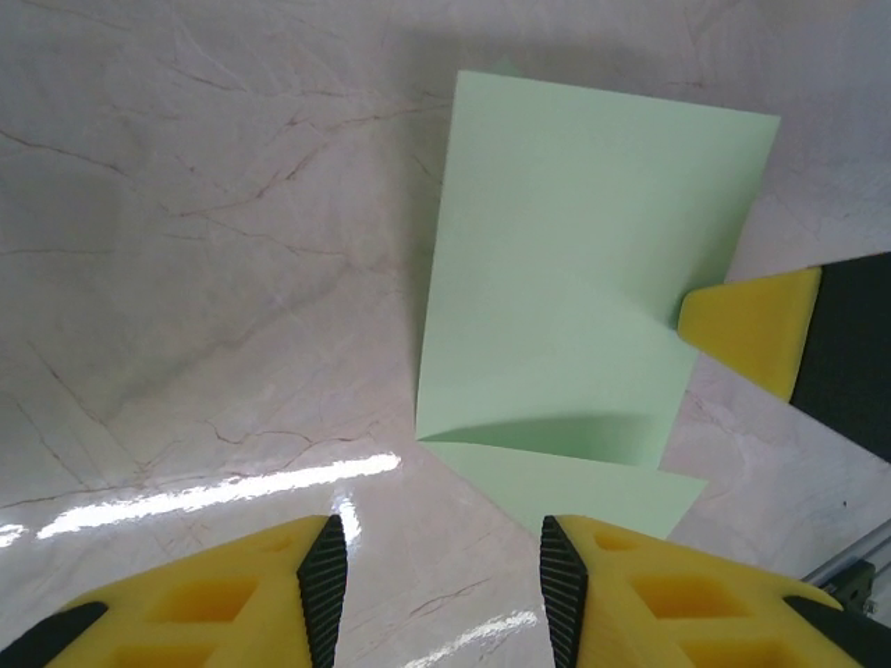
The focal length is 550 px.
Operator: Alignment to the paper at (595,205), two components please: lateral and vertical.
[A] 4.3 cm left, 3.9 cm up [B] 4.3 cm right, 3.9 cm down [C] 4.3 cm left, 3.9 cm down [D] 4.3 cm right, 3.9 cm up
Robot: [D]
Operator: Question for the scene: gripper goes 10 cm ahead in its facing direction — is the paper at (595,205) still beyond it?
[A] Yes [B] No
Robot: [B]
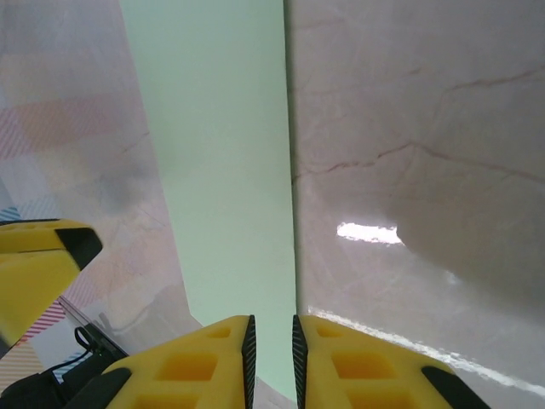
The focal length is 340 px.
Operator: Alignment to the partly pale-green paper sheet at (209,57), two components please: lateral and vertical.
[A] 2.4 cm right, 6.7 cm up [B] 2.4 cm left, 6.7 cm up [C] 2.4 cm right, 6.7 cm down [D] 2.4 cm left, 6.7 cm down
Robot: [B]
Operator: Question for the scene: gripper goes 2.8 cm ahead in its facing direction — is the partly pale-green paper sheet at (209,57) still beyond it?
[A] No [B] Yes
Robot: [B]
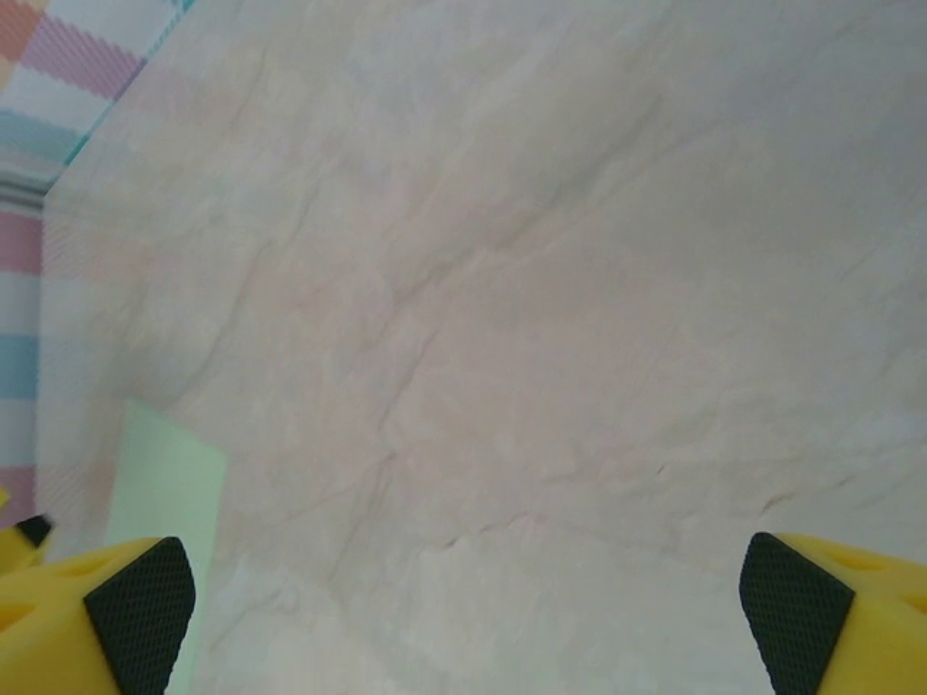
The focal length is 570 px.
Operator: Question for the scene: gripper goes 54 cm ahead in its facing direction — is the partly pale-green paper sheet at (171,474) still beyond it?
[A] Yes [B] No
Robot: [B]
